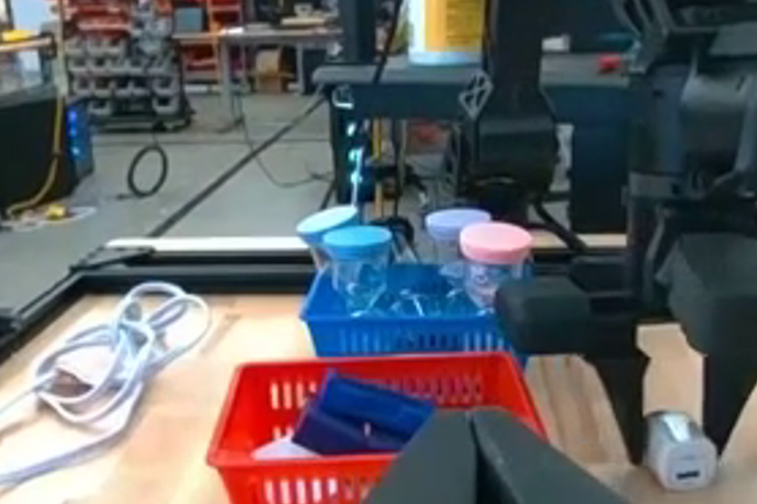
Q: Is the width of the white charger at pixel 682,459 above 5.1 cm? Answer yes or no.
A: no
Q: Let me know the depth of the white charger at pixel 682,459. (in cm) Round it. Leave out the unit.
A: 44
